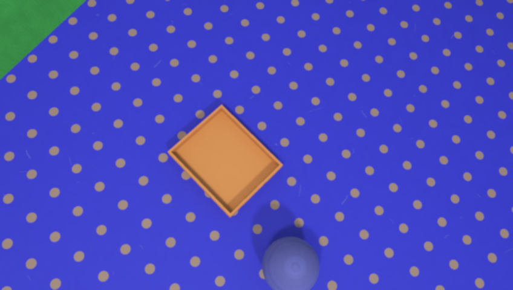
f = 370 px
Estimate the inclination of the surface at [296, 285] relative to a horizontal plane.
Approx. 36°
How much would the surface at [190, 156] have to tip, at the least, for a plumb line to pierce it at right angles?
Approx. 0°
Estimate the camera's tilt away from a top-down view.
Approx. 16°
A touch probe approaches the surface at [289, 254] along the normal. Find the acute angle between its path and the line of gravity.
Approx. 25°
